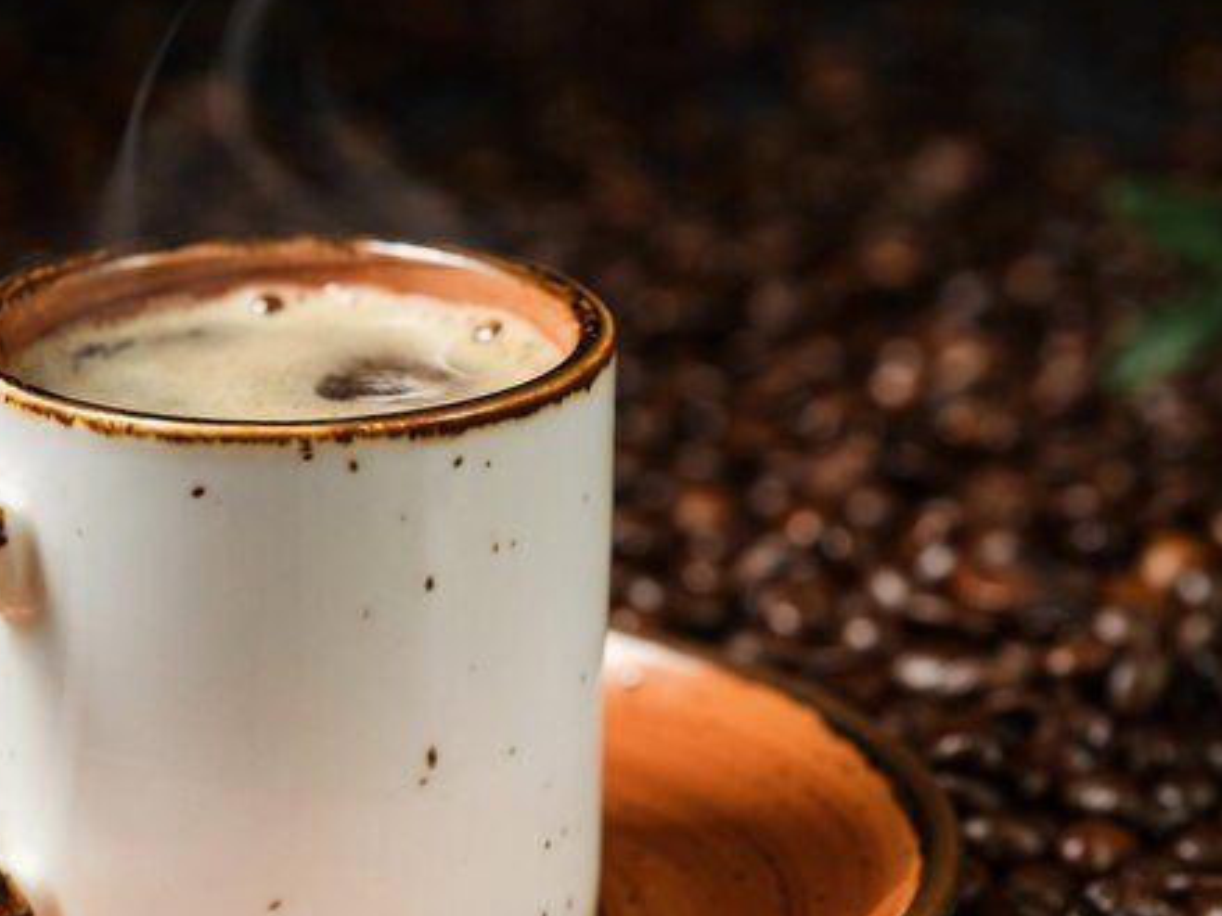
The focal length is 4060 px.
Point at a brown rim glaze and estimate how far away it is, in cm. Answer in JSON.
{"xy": [279, 265], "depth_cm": 40.3}
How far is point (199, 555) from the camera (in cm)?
35.9
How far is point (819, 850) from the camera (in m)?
0.414
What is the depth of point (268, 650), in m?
0.362
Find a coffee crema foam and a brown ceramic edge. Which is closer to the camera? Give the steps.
Coffee crema foam: at (290, 357), depth: about 39.0 cm
Brown ceramic edge: at (201, 430), depth: about 35.4 cm
Comparison: 35.4 < 39.0
Closer to the camera: brown ceramic edge
